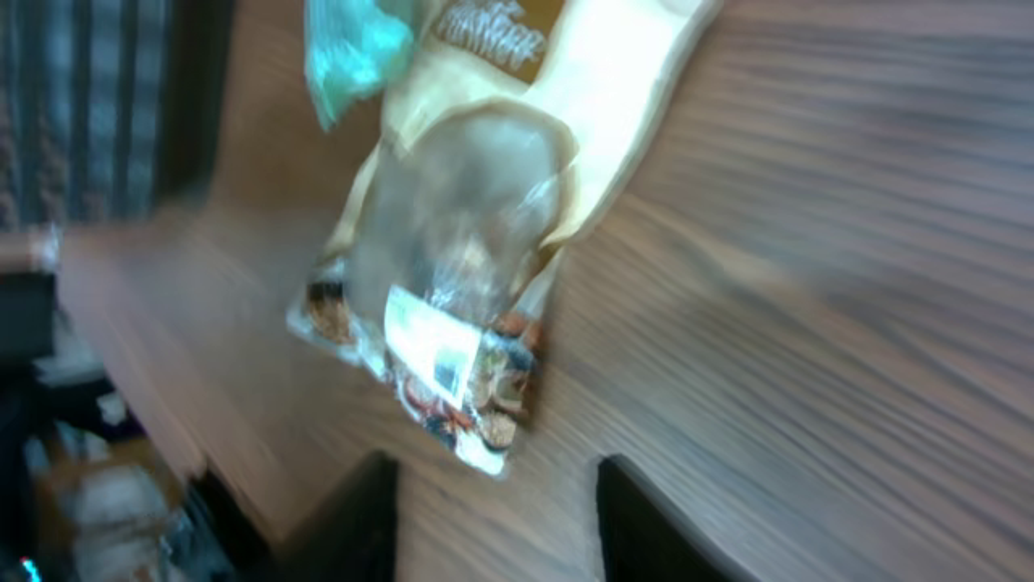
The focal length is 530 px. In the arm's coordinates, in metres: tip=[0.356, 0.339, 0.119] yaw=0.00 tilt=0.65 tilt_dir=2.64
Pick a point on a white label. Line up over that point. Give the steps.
White label: pixel (432, 340)
Spot straight below the gripper: (698, 345)
Gap right in the picture ≈ -0.101 m
Gap up in the picture ≈ -0.005 m
Picture right, in the arm's axes = (cos(yaw), sin(yaw)) = (cos(0.00), sin(0.00)) = (1.000, 0.000)
Picture up, in the arm's axes = (-sin(yaw), cos(yaw)) = (0.000, 1.000)
Move = gap right · picture right + gap up · picture up = -0.101 · (1.000, 0.000) + (-0.005) · (0.000, 1.000) = (-0.101, -0.005) m
Target = tip + move = (0.356, 0.339) + (-0.101, -0.005) = (0.255, 0.334) m
Length of the move = √((-0.101)² + (-0.005)²) = 0.101 m
Already lined up (within 0.02 m)? 0.101 ≥ 0.02, so no
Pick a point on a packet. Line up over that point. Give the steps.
Packet: pixel (525, 102)
Spot straight below the gripper: (698, 345)
Gap right in the picture ≈ -0.062 m
Gap up in the picture ≈ 0.090 m
Picture right, in the arm's axes = (cos(yaw), sin(yaw)) = (cos(0.00), sin(0.00)) = (1.000, 0.000)
Picture up, in the arm's axes = (-sin(yaw), cos(yaw)) = (0.000, 1.000)
Move = gap right · picture right + gap up · picture up = -0.062 · (1.000, 0.000) + 0.090 · (0.000, 1.000) = (-0.062, 0.090) m
Target = tip + move = (0.356, 0.339) + (-0.062, 0.090) = (0.294, 0.429) m
Length of the move = √((-0.062)² + 0.090²) = 0.109 m
Already lined up (within 0.02 m)? 0.109 ≥ 0.02, so no
